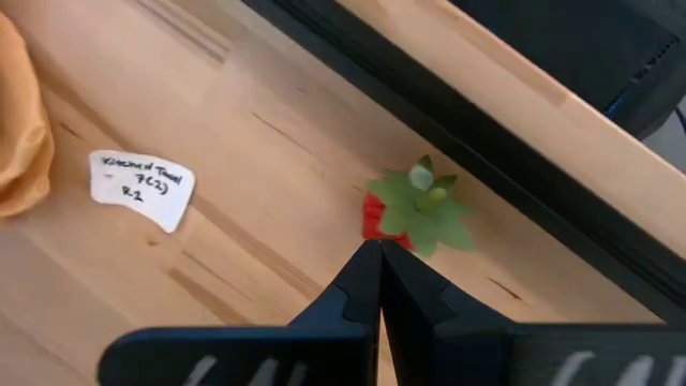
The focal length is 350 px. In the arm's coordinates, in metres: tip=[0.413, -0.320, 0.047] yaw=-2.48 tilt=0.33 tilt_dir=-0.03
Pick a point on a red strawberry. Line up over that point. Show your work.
Red strawberry: pixel (413, 209)
Going straight down, the gripper lands at: (399, 223)
Gap right in the picture ≈ 0.005 m
Gap up in the picture ≈ 0.006 m
Picture right, in the arm's axes = (cos(yaw), sin(yaw)) = (cos(-2.48), sin(-2.48)) = (-0.789, -0.614)
Picture up, in the arm's axes = (-sin(yaw), cos(yaw)) = (0.614, -0.789)
Move = gap right × picture right + gap up × picture up = 0.005 × (-0.789, -0.614) + 0.006 × (0.614, -0.789) = (0.000, -0.008) m
New position = tip + move = (0.413, -0.320) + (0.000, -0.008) = (0.413, -0.328) m
Distance to move = √(0.000² + (-0.008)²) = 0.008 m
Lined up before moving (within 0.02 m)? 0.008 < 0.02, so yes
